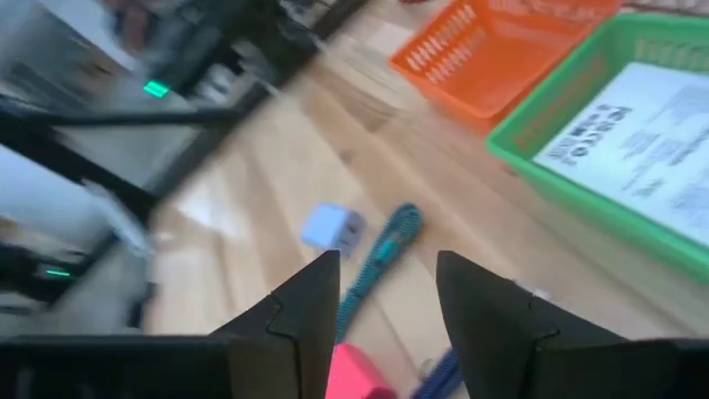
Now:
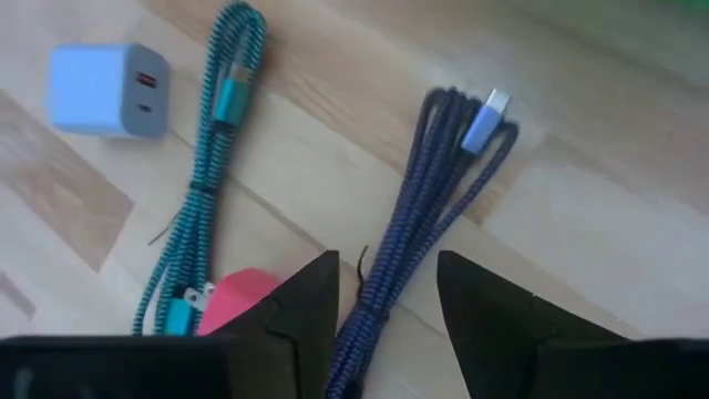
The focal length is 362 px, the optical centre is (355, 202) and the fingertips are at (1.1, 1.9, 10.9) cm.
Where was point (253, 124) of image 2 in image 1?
[395, 267]
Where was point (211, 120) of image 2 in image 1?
[373, 257]
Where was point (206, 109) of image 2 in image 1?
[373, 251]
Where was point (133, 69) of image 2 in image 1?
[347, 222]
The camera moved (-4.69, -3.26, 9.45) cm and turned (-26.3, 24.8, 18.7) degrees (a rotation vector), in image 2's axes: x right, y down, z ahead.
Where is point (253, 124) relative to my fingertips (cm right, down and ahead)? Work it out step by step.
Same point in image 1: (395, 267)
Lens distortion: small
Without the rotation = (395, 267) rotated by (26.3, -24.8, -18.7) degrees = (224, 107)
Parallax in x = 224 - 253 = -29 px
Pixels from centre = 224 - 355 = -131 px
Depth = (focal length · move right - pixels from centre · move ahead) / parallax = (362 · (-4.69) - (-131) · 9.45) / (-29) = (-1697.78 - (-1237.95)) / (-29) = -459.83 / (-29) = 15.9 cm
Right of the camera = (x - centre x) · depth / focal length = (253 - 355) · 15.9 / 362 = -4.5 cm
Down from the camera = (y - centre y) · depth / focal length = (124 - 202) · 15.9 / 362 = -3.4 cm
From the fingertips = (right, down, depth) - fingertips = (-4.5, -3.4, 15.9) - (1.1, 1.9, 10.9) = (-5.6, -5.3, 5.0) cm
Is that point where the fingertips would close? no
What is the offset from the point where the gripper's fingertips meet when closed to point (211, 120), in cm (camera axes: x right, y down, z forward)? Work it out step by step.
Same point in image 1: (373, 257)
Lens distortion: small
Without the rotation = (373, 257) rotated by (26.3, -24.8, -18.7) degrees = (196, 104)
Parallax in y = 104 - 120 = -16 px
Pixels from centre = 104 - 202 = -98 px
Depth = (focal length · move down - pixels from centre · move ahead) / parallax = (362 · (-3.26) - (-98) · 9.45) / (-16) = (-1180.12 - (-926.1)) / (-16) = -254.02 / (-16) = 15.9 cm
Right of the camera = (x - centre x) · depth / focal length = (211 - 355) · 15.9 / 362 = -6.3 cm
Down from the camera = (y - centre y) · depth / focal length = (120 - 202) · 15.9 / 362 = -3.6 cm
From the fingertips = (right, down, depth) - fingertips = (-6.3, -3.6, 15.9) - (1.1, 1.9, 10.9) = (-7.4, -5.5, 5.0) cm
Is that point where the fingertips would close? no
